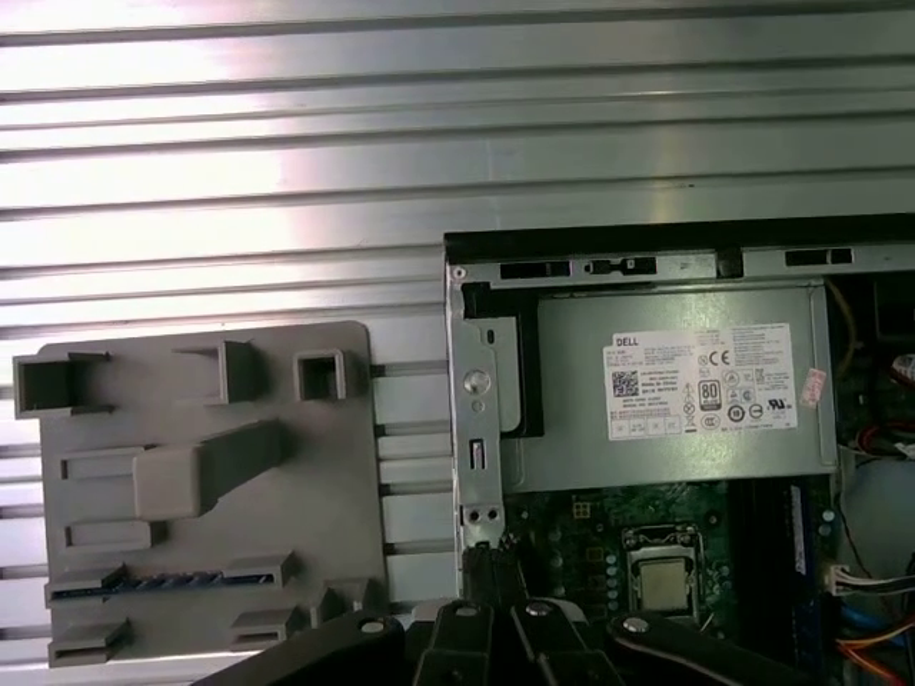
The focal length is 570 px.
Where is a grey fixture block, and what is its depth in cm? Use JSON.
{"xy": [179, 479], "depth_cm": 23.3}
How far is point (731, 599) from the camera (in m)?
0.362
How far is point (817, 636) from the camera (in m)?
0.336
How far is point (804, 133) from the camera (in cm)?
39.1
